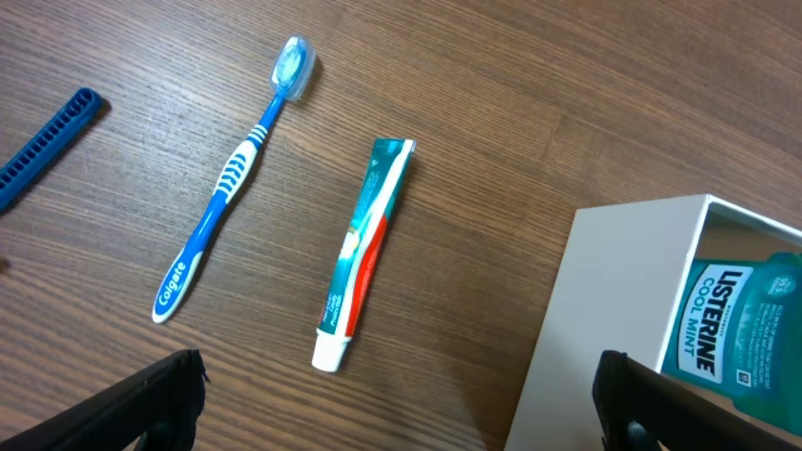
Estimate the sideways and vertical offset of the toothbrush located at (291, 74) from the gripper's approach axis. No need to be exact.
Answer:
6 cm left, 5 cm up.
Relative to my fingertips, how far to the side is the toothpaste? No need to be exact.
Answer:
3 cm left.
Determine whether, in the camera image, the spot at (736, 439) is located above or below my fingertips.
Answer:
Below.
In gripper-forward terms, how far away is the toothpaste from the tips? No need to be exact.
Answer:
13 cm.
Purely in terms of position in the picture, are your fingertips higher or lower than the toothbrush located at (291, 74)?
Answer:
Lower.
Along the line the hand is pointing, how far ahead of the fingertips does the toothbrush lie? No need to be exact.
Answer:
18 cm.
